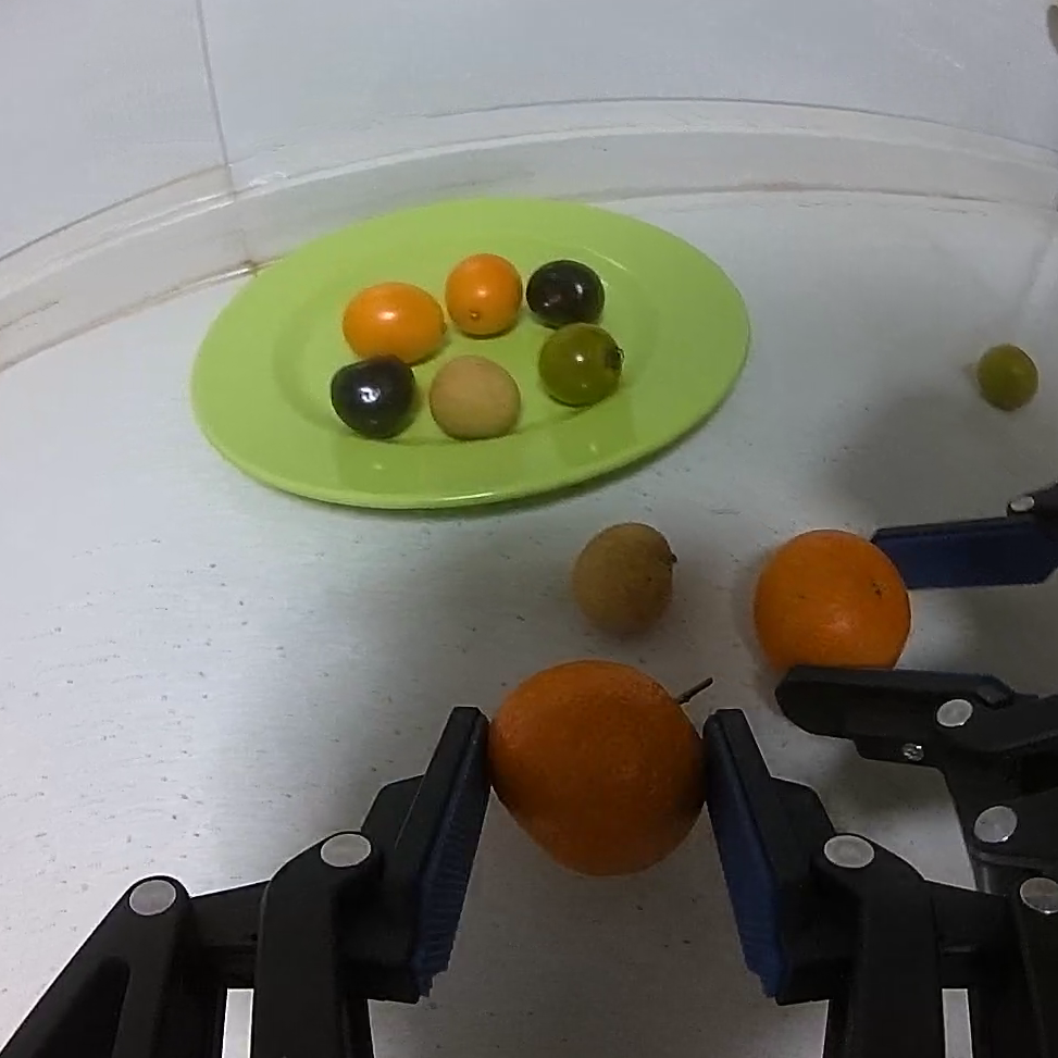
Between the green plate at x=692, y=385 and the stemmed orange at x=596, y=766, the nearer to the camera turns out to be the stemmed orange.
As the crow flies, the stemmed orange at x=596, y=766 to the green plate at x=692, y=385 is 152 mm.
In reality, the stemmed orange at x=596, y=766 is 33 mm wide.
